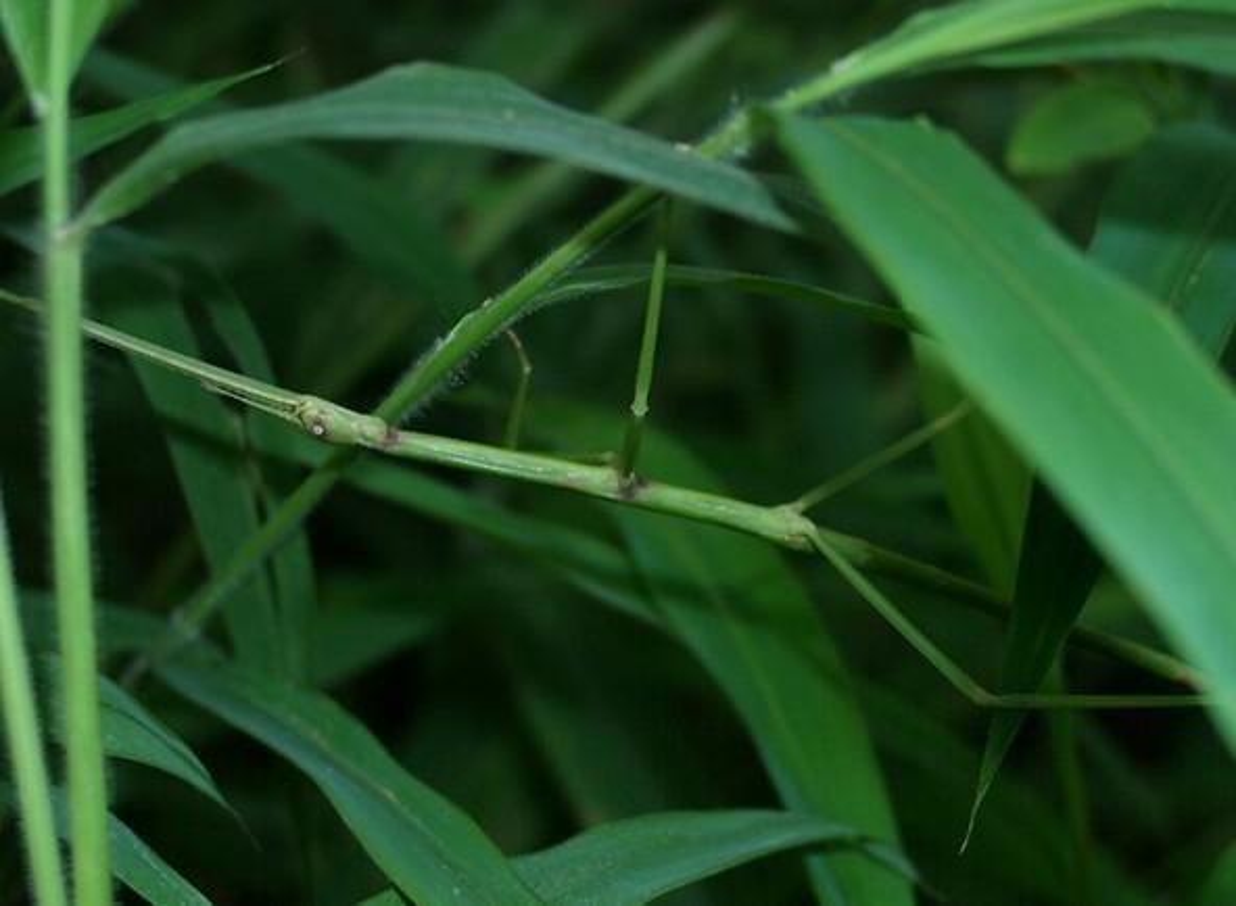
(1) Need depth of the green leaf located at x=439, y=120 from the camera.
Solution: About 8.3 inches
